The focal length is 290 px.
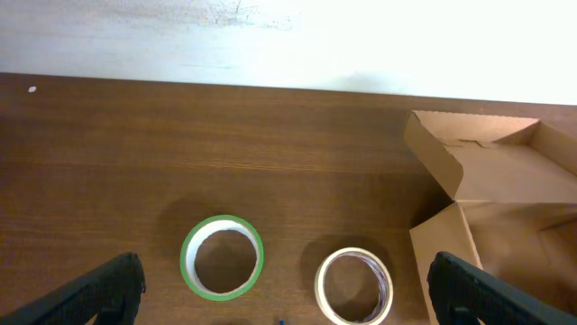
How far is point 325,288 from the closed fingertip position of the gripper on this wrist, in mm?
295

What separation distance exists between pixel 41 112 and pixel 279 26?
1.185 ft

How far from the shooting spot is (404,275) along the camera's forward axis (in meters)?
0.378

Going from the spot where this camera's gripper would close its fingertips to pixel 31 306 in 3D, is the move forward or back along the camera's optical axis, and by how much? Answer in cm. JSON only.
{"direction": "back", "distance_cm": 3.4}

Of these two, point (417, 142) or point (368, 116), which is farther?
point (368, 116)

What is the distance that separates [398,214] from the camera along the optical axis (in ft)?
1.353

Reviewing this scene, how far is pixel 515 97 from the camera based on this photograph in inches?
20.52

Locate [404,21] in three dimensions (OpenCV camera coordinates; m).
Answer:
(0.149, -0.183, 0.375)

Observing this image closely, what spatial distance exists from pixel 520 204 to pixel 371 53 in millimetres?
267

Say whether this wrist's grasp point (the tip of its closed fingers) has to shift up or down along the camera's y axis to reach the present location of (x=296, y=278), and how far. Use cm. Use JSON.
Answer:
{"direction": "down", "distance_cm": 10.8}

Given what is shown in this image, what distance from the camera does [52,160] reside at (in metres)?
0.391

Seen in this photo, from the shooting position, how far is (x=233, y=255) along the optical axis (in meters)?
0.366

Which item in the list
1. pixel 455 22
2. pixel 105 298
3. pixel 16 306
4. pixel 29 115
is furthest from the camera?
pixel 29 115

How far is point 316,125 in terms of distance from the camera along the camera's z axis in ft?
1.510

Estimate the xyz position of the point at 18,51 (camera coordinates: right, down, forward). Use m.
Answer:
(-0.377, -0.157, 0.405)

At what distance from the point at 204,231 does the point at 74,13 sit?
1.018 feet

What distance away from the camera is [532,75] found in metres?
0.469

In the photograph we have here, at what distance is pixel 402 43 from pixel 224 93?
27.3cm

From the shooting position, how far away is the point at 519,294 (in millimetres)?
66

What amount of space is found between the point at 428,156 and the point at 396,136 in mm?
125

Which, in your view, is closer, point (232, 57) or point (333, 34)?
point (333, 34)

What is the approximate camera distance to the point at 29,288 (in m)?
0.327

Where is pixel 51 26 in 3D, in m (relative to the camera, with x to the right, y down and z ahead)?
(-0.303, -0.175, 0.370)

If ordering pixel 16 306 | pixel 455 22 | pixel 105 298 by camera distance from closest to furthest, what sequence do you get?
1. pixel 105 298
2. pixel 16 306
3. pixel 455 22

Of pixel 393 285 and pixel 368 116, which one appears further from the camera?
pixel 368 116

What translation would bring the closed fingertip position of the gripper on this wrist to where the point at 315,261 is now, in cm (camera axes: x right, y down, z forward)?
(3.4, 9.1, 27.8)

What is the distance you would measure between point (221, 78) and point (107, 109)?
174 mm
